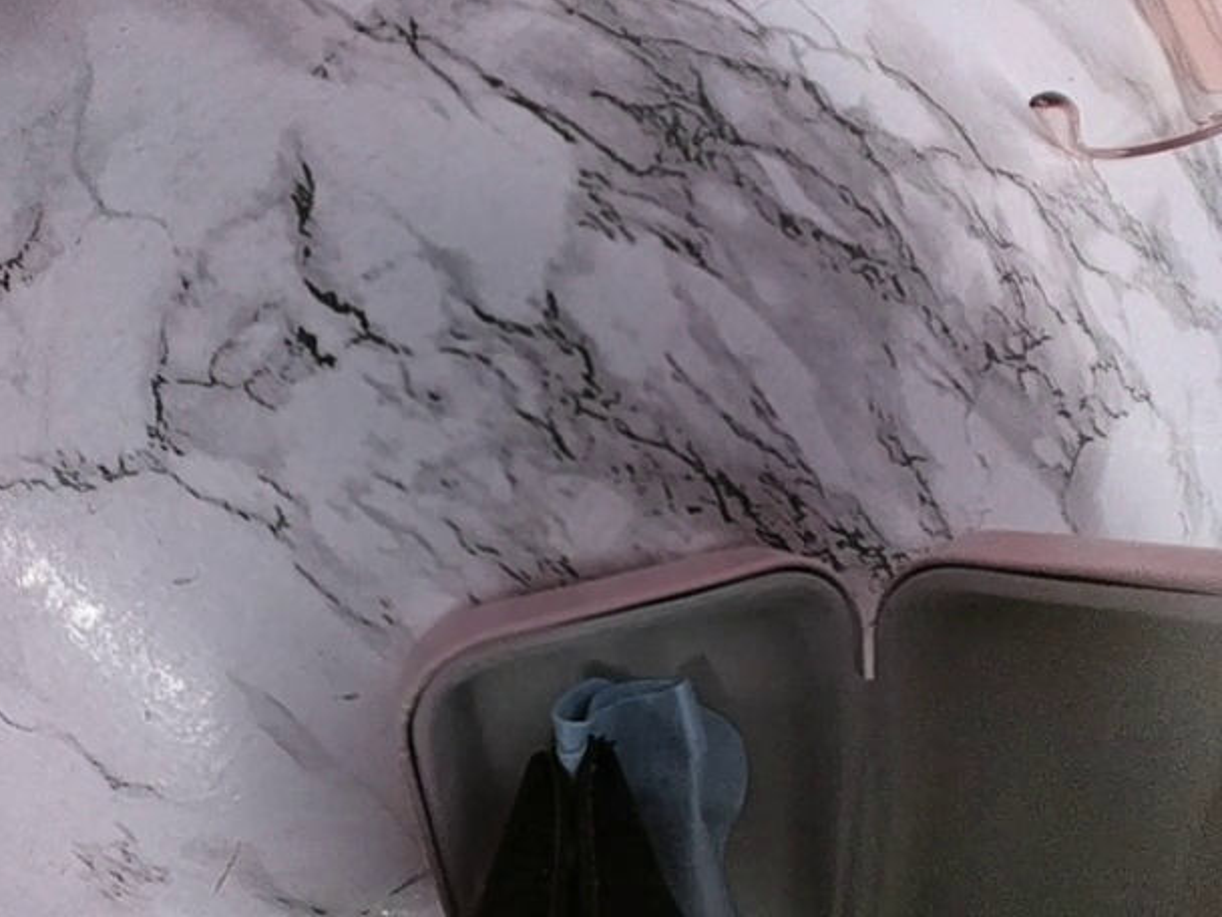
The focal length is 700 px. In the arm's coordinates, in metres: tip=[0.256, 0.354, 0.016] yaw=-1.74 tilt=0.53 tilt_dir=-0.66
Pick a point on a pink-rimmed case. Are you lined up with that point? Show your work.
Pink-rimmed case: pixel (1024, 765)
Going straight down, the gripper lands at: (560, 766)
Error right in the image ≈ 0.054 m
Error up in the image ≈ 0.005 m
Image right, in the arm's axes = (cos(yaw), sin(yaw)) = (cos(-1.74), sin(-1.74)) = (-0.168, -0.986)
Image up, in the arm's axes = (-sin(yaw), cos(yaw)) = (0.986, -0.168)
Move = error right · image right + error up · image up = 0.054 · (-0.168, -0.986) + 0.005 · (0.986, -0.168) = (-0.004, -0.054) m
Target = tip + move = (0.256, 0.354) + (-0.004, -0.054) = (0.252, 0.300) m
Length of the move = √((-0.004)² + (-0.054)²) = 0.054 m
Lined up (within 0.02 m)? 0.054 ≥ 0.02, so no
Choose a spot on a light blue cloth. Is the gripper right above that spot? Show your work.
Light blue cloth: pixel (684, 761)
Going straight down, the gripper lands at: (560, 766)
Error right in the image ≈ 0.016 m
Error up in the image ≈ 0.004 m
Image right, in the arm's axes = (cos(yaw), sin(yaw)) = (cos(-1.74), sin(-1.74)) = (-0.168, -0.986)
Image up, in the arm's axes = (-sin(yaw), cos(yaw)) = (0.986, -0.168)
Move = error right · image right + error up · image up = 0.016 · (-0.168, -0.986) + 0.004 · (0.986, -0.168) = (0.001, -0.016) m
Target = tip + move = (0.256, 0.354) + (0.001, -0.016) = (0.257, 0.338) m
Length of the move = √(0.001² + (-0.016)²) = 0.016 m
Lined up (within 0.02 m)? 0.016 < 0.02, so yes
